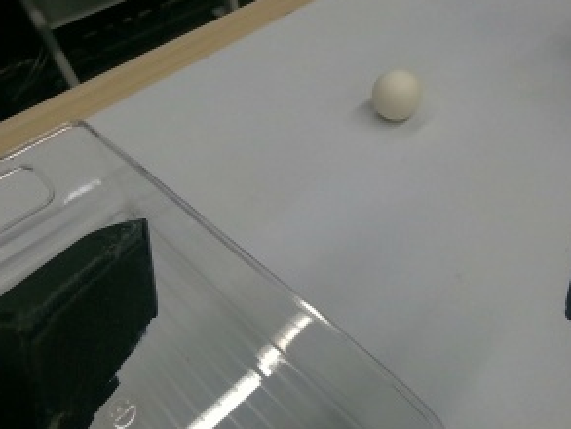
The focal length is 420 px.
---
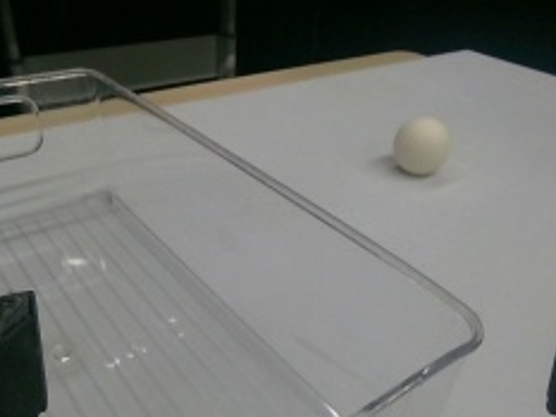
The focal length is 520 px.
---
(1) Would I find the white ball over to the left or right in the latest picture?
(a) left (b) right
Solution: (b) right
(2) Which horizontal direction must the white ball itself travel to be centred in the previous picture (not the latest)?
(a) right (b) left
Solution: (b) left
